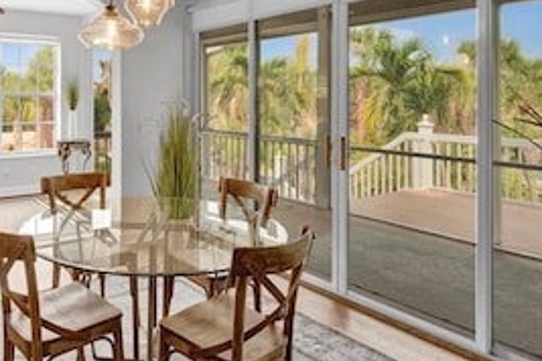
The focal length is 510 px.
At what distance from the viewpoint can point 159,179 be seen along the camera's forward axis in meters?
2.75

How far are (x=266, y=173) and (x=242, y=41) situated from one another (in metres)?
1.16

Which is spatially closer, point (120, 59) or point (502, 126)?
point (502, 126)

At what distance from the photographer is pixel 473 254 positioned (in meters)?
3.31

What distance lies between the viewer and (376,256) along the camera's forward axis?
3.86 m

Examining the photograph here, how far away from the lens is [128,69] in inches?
178

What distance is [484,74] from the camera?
3.01 m

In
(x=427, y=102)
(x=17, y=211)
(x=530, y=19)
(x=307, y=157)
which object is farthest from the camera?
(x=17, y=211)

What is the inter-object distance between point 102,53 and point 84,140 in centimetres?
144

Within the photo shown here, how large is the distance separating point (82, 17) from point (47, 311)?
5798 mm

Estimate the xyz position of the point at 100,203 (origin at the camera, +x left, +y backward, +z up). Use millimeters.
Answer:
(1094, -3192, -153)

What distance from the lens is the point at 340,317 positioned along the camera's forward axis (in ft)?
11.7

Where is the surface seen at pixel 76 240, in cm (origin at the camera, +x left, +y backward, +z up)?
(90, -231, -28)

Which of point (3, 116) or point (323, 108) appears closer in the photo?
point (323, 108)

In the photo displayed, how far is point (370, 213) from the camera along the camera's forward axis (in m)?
3.77

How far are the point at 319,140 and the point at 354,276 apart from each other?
95cm

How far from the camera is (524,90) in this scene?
295 centimetres

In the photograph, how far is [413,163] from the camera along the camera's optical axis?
3482 millimetres

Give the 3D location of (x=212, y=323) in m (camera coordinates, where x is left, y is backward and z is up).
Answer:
(0.26, -2.21, -0.56)

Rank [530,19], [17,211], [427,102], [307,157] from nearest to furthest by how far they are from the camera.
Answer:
[530,19] < [427,102] < [307,157] < [17,211]

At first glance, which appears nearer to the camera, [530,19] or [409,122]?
[530,19]

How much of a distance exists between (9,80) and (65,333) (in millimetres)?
5601

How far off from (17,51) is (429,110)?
18.2ft
